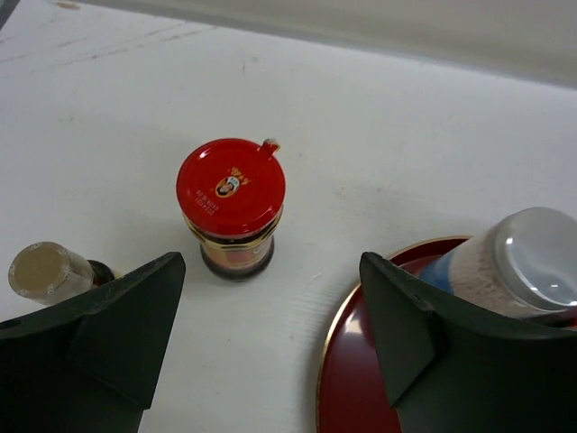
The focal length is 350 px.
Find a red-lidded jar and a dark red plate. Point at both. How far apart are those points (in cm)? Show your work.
Red-lidded jar: at (231, 179), depth ≈ 21.2 cm
Dark red plate: at (352, 397), depth ≈ 29.2 cm
Offset across the image ≈ 19.4 cm
Depth offset = 29.2 - 21.2 = 8.0 cm
Total distance = √(offset across the image² + depth offset²) = √(19.4² + 8.0²) = 21.0 cm
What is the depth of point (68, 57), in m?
0.407
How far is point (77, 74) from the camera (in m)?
0.398
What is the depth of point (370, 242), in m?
0.350
